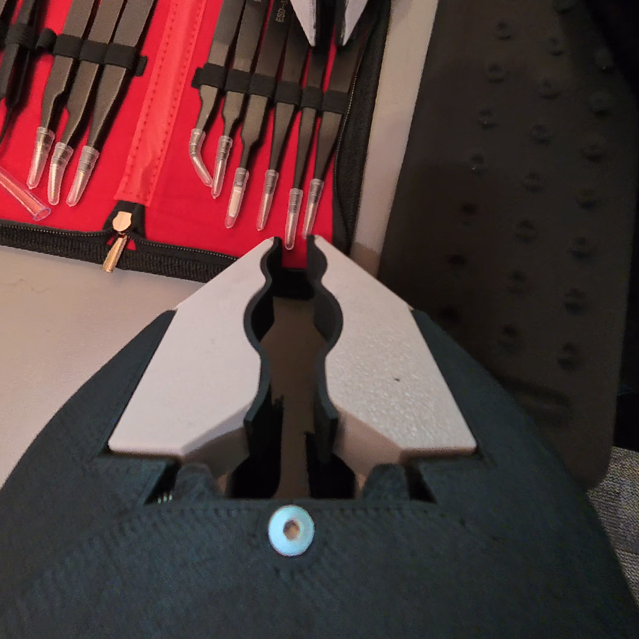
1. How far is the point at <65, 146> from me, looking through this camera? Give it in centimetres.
13.6
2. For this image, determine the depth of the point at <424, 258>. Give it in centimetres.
14.5
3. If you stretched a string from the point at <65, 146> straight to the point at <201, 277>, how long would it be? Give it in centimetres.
7.9
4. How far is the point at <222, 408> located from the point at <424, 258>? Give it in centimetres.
10.3
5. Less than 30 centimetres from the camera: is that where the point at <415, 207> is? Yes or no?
yes
